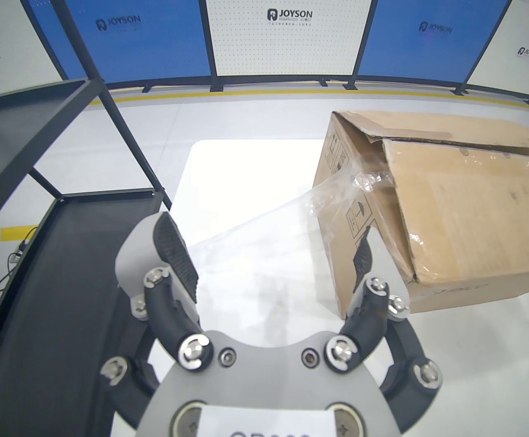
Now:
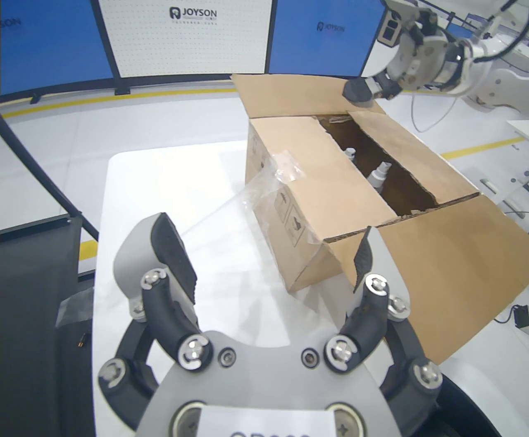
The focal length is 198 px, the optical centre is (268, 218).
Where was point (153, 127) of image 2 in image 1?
[235, 122]
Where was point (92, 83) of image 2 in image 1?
[193, 80]
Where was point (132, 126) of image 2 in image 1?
[219, 119]
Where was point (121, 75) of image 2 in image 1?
[218, 73]
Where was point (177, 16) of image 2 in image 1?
[274, 18]
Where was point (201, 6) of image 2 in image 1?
[298, 7]
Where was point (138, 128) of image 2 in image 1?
[223, 122]
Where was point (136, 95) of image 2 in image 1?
[228, 93]
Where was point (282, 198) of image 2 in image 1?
[359, 209]
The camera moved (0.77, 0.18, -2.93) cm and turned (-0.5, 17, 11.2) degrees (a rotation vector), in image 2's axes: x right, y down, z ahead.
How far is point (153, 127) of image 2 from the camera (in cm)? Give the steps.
Match in image 1: (235, 122)
Lens distortion: small
With the camera's turn undone = (235, 122) rotated by (0.5, -17, -11.2) degrees = (148, 124)
Parallax in x = 148 - 153 = -5 px, too small to triangulate
Estimated depth: about 153.3 cm
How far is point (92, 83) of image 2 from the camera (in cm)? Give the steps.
Match in image 1: (193, 80)
Lens distortion: too large to triangulate
Estimated depth: about 170.5 cm
